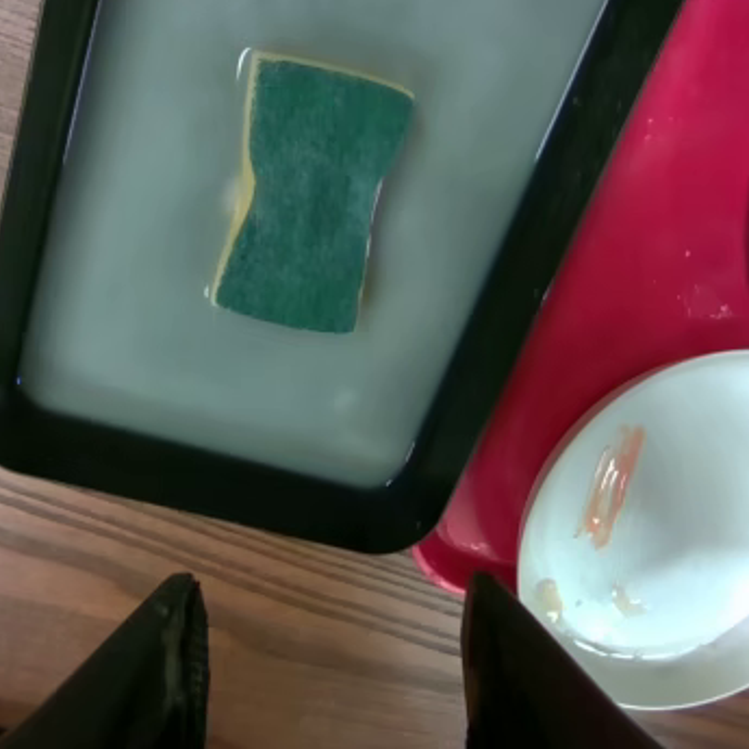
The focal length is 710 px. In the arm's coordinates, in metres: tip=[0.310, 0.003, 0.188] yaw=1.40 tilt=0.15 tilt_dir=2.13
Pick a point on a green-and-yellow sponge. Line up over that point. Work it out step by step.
Green-and-yellow sponge: pixel (326, 116)
Going straight down, the gripper lands at: (282, 289)
Error right in the picture: about 0.015 m
Error up in the picture: about 0.058 m
Picture right, in the arm's axes = (cos(yaw), sin(yaw)) = (cos(1.40), sin(1.40)) = (0.170, 0.985)
Picture up, in the arm's axes = (-sin(yaw), cos(yaw)) = (-0.985, 0.170)
Move = error right * picture right + error up * picture up = 0.015 * (0.170, 0.985) + 0.058 * (-0.985, 0.170) = (-0.055, 0.025) m
Goal = tip + move = (0.310, 0.003) + (-0.055, 0.025) = (0.255, 0.028) m
Length of the move = sqrt((-0.055)^2 + 0.025^2) = 0.060 m
Lined up already (within 0.02 m)? 0.060 >= 0.02, so no
